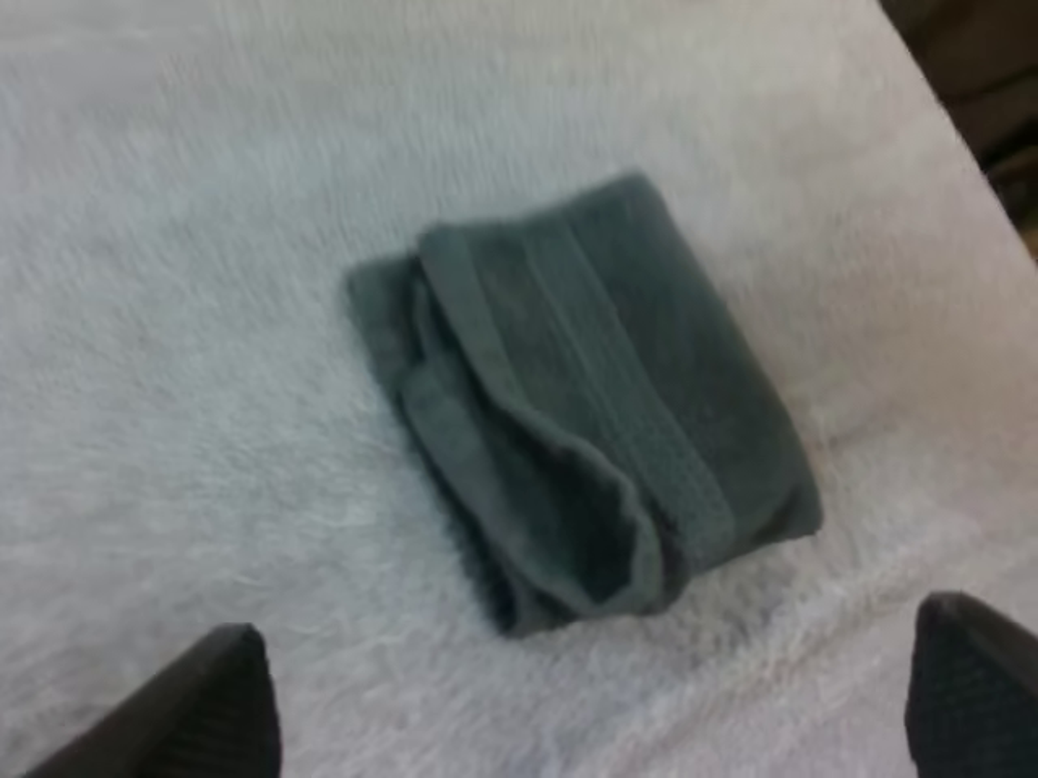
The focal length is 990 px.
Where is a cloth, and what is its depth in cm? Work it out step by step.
Location: (589, 401)
Edges: (501, 222), (677, 594)
Span in pixels = √((677 − 501)² + (594 − 222)²) = 412 px
Real span ≈ 15.8 cm
Depth = focal length × real span / span in pixels = 990 × 15.8 / 412 = 38.0 cm
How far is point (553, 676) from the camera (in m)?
0.33
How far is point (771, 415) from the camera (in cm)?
39.5
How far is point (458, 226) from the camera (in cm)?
37.9
